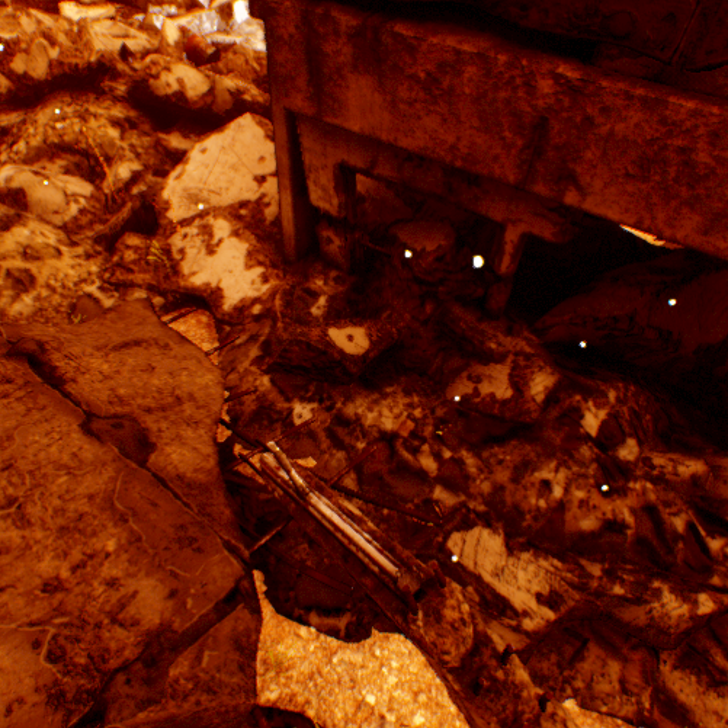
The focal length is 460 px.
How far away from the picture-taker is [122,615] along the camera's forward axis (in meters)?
1.80

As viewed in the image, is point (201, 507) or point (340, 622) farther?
point (340, 622)

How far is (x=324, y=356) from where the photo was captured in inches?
142

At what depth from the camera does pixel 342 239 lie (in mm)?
4297

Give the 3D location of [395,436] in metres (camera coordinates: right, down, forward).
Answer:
(0.26, 0.59, 3.72)

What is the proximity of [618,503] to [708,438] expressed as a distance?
1350 millimetres

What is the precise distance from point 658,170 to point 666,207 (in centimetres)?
21

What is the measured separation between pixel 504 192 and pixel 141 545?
9.28ft

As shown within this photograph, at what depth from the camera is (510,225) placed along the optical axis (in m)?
3.15

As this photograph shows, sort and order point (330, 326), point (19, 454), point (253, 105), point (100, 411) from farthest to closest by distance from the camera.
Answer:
point (253, 105) > point (330, 326) > point (100, 411) > point (19, 454)

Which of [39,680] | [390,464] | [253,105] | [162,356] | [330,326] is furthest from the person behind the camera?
[253,105]

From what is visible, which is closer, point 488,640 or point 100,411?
point 488,640

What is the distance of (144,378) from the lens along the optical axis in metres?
3.01

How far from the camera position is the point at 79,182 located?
575 centimetres

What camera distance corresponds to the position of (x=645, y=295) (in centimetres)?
345

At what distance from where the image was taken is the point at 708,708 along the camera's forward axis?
2660mm

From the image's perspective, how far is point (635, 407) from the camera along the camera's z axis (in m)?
3.74

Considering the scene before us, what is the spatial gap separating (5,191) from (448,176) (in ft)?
16.7

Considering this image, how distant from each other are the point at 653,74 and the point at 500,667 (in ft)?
8.34

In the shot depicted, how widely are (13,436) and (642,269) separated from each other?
4302mm

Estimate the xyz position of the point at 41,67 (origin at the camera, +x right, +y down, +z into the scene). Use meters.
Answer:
(-4.40, -4.04, 6.47)

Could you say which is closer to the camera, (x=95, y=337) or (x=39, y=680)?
(x=39, y=680)

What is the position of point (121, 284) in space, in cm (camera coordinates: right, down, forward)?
(-241, -79, 466)
